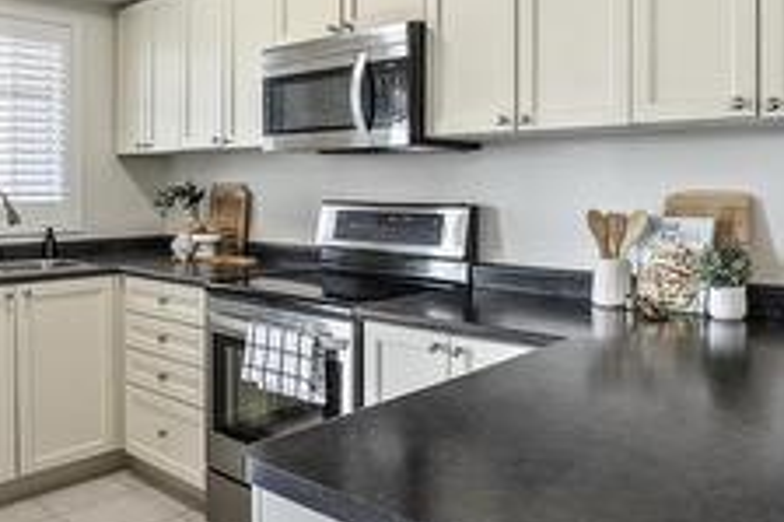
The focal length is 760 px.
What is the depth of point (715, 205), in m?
2.199
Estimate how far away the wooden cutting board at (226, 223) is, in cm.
380.5
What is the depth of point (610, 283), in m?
2.275
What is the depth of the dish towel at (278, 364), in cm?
256.8
